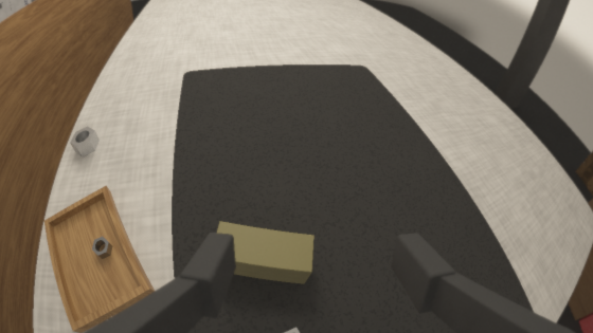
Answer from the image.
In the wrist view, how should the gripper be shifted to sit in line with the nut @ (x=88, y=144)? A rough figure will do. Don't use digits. Left twenty-five centimetres, up three centimetres
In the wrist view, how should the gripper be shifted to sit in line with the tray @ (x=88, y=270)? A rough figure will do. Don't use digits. Left eighteen centimetres, down seven centimetres
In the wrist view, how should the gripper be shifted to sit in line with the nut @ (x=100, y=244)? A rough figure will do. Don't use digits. Left eighteen centimetres, down five centimetres
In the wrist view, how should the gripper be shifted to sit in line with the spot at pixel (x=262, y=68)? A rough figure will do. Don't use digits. Left six centimetres, up thirteen centimetres
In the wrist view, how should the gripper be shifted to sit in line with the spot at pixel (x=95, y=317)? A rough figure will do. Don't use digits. Left sixteen centimetres, down nine centimetres
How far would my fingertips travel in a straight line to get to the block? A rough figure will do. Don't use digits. Eight centimetres
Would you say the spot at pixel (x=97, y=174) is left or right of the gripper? Left
